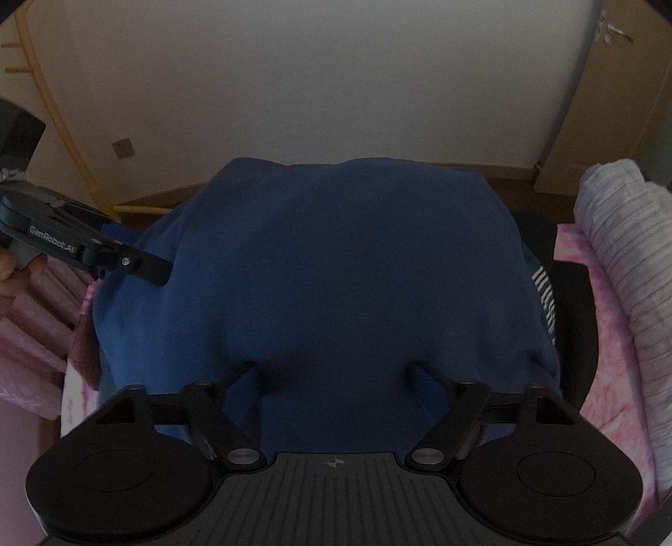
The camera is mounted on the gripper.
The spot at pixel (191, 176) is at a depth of 120.2 cm.
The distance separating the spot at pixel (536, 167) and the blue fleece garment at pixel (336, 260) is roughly 153.6 cm.
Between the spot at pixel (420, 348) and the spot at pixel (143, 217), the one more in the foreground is the spot at pixel (420, 348).
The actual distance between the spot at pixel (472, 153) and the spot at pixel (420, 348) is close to 137.1 cm.
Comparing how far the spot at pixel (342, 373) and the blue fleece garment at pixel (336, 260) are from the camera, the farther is the blue fleece garment at pixel (336, 260).
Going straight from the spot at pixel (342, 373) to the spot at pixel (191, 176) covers 135.1 cm.
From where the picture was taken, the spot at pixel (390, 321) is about 14.7 cm away.
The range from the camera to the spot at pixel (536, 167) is 118.0 cm.
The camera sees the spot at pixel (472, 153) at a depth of 119.4 cm.
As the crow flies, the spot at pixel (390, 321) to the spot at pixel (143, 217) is 141.1 cm.
